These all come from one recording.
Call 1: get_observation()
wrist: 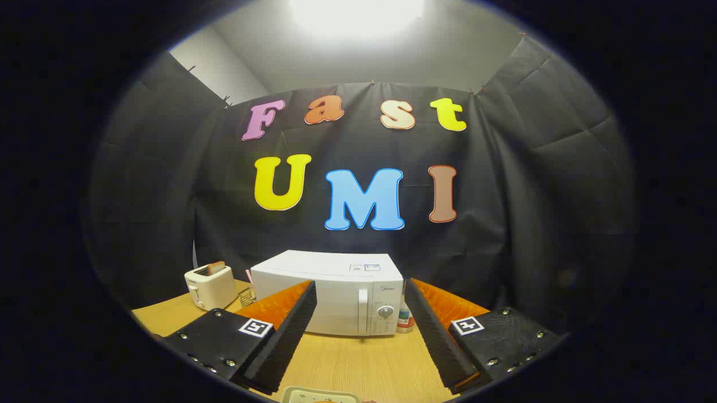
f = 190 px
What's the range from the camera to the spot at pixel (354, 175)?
818 mm
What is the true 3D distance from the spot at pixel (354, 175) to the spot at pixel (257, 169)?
505 mm
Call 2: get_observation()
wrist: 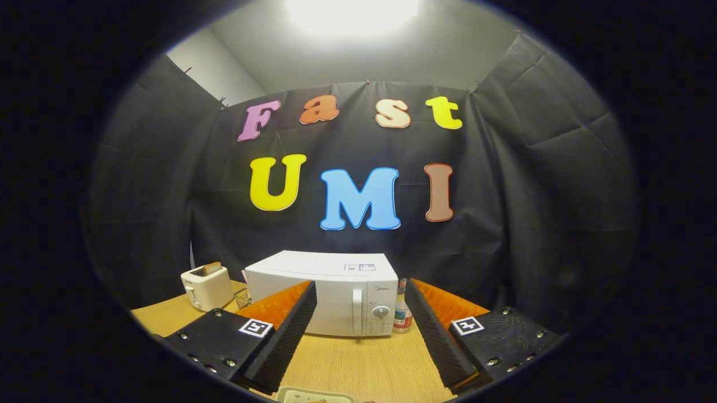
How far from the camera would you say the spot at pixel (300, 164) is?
839 mm
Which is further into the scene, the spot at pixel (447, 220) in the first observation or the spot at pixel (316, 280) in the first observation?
The spot at pixel (447, 220) in the first observation
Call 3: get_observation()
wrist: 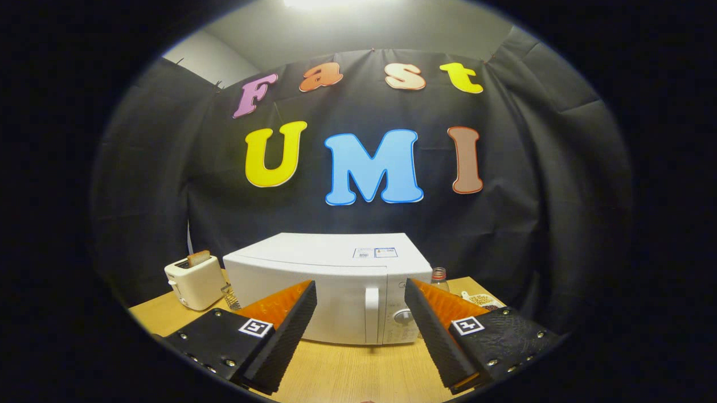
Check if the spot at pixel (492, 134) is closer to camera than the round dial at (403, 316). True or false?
False
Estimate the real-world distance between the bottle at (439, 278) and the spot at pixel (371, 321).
144 mm
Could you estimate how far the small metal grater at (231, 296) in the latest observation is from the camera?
368 mm
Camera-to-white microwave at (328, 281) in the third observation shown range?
252 mm
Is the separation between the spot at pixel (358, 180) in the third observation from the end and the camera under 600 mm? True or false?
False
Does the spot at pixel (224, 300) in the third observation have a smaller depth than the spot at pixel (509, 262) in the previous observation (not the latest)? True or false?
True
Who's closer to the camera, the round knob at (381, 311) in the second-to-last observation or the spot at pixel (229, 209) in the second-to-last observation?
The round knob at (381, 311) in the second-to-last observation
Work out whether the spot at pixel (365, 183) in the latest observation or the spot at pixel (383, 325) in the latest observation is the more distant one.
The spot at pixel (365, 183) in the latest observation
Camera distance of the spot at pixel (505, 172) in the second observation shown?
652 mm
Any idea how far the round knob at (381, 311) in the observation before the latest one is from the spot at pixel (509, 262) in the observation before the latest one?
642 mm
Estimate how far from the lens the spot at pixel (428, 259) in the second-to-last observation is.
738 mm
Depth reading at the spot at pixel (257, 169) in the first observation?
851 mm
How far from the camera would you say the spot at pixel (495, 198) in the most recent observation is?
551 mm
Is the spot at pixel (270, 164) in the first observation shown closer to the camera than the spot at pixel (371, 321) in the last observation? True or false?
False
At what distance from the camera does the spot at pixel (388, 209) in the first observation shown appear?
783 mm
